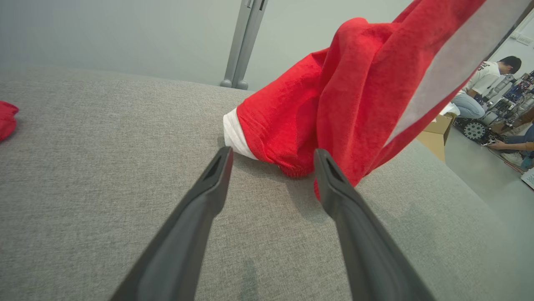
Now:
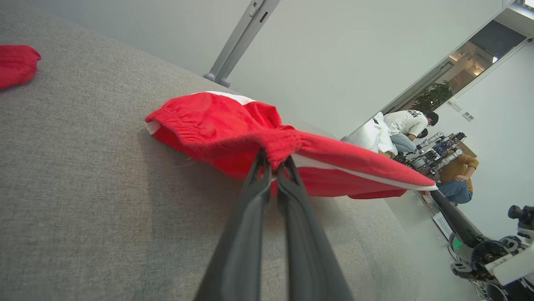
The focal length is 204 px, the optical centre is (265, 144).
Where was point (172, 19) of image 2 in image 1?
[173, 36]
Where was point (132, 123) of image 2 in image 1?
[122, 152]
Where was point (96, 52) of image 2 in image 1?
[86, 88]
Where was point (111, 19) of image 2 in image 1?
[117, 54]
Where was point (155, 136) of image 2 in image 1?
moved
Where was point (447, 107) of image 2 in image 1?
[510, 44]
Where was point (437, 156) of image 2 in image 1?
[511, 104]
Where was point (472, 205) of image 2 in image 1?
out of view
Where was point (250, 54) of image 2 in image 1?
[259, 47]
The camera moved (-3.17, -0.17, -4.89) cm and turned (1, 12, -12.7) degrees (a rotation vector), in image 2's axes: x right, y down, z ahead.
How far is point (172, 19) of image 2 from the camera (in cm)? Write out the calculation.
Same point in image 1: (173, 36)
Lens distortion: small
With the camera's turn undone = (173, 36) rotated by (-1, -12, 12.7) degrees = (147, 4)
Disparity in x = 147 - 172 = -25 px
Pixels from centre = 147 - 265 = -118 px
Depth = (focal length * move right - pixels from centre * move ahead) / disparity = (204 * (-3.17) - (-118) * (-4.89)) / (-25) = (-646.68 - 577.02) / (-25) = -1223.7 / (-25) = 48.9 cm
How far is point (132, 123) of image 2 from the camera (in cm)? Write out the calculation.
Same point in image 1: (122, 152)
Lens distortion: small
With the camera's turn undone = (122, 152) rotated by (-1, -12, 12.7) degrees = (48, 114)
Disparity in x = 48 - 132 = -84 px
Pixels from centre = 48 - 265 = -217 px
Depth = (focal length * move right - pixels from centre * move ahead) / disparity = (204 * (-3.17) - (-217) * (-4.89)) / (-84) = (-646.68 - 1061.13) / (-84) = -1707.81 / (-84) = 20.3 cm
